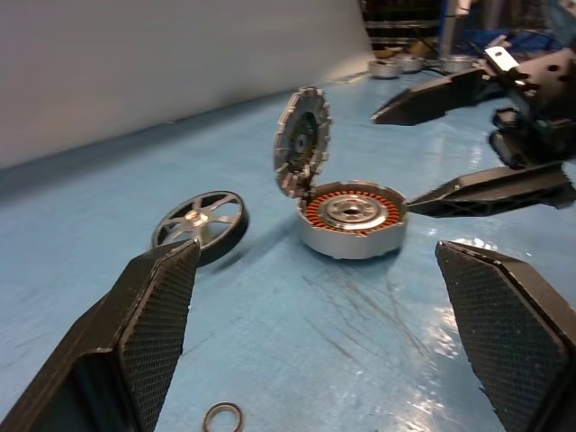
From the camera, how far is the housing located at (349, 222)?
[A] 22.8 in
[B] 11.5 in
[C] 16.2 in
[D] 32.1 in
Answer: B
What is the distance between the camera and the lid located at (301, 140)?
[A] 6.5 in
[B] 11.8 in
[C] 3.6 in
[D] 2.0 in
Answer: B
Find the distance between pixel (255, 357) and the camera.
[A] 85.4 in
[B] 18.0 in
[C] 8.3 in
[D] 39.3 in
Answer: C
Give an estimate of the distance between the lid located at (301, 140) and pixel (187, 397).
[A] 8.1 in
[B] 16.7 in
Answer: A
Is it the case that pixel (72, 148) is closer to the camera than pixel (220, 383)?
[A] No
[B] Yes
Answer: A
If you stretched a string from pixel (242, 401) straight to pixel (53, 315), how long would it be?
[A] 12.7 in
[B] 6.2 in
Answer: B
